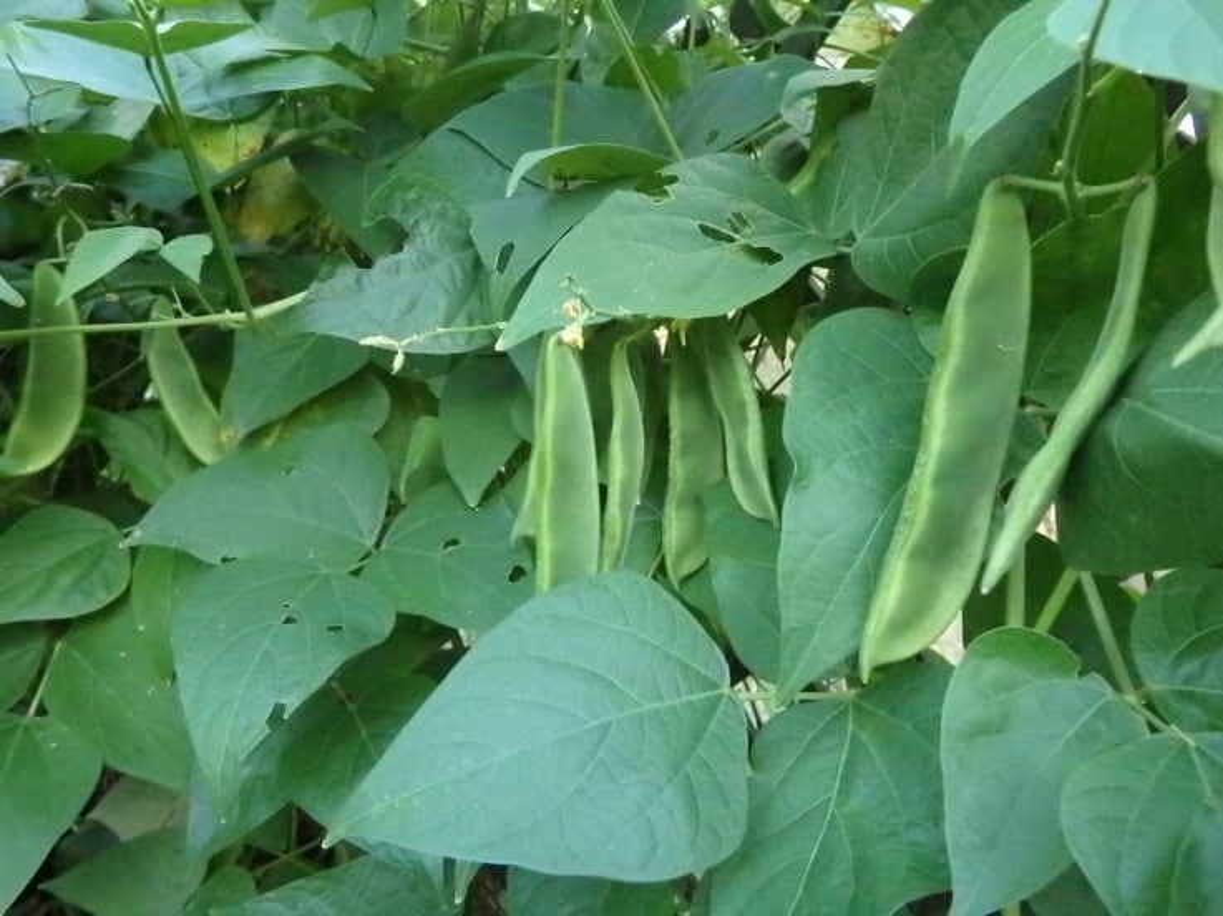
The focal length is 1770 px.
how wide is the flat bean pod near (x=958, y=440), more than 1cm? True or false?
True.

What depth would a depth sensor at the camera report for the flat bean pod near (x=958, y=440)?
Depth: 50.1cm.

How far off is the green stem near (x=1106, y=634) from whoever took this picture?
53.2cm from the camera.

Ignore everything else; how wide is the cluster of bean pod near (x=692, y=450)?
Around 8.9cm, I'd say.

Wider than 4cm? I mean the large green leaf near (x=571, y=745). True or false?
True.

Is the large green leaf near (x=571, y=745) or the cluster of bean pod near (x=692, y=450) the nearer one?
The large green leaf, it seems.

